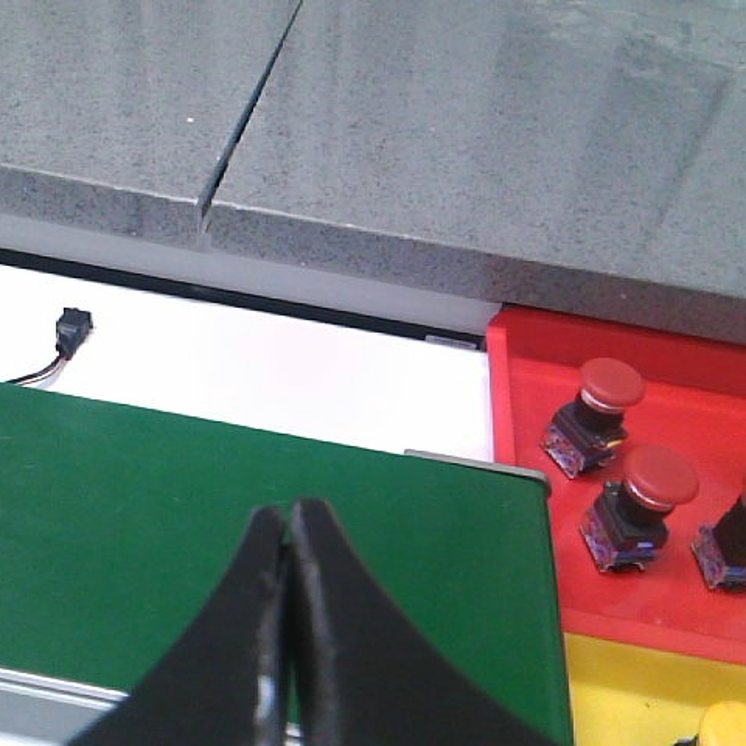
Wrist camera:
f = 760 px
<question>Tell me how the hand must move, in its own frame, to be at the yellow button at (731, 723). Measure in centimeters.</question>
<answer>18.0 centimeters right, 18.1 centimeters down and 14.6 centimeters forward to reach the yellow button at (731, 723).</answer>
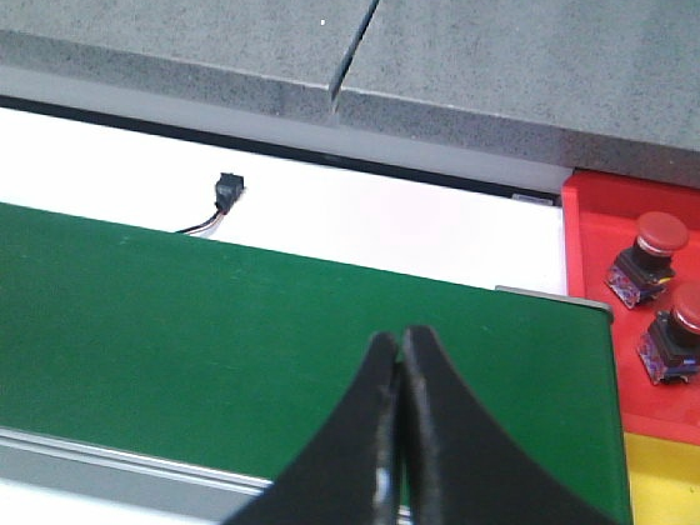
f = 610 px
<question>Tell me how the hand must move, in its own frame, to be at the yellow tray at (684, 484). Measure in centimeters.</question>
<answer>17.9 centimeters right, 23.2 centimeters down and 21.4 centimeters forward to reach the yellow tray at (684, 484).</answer>
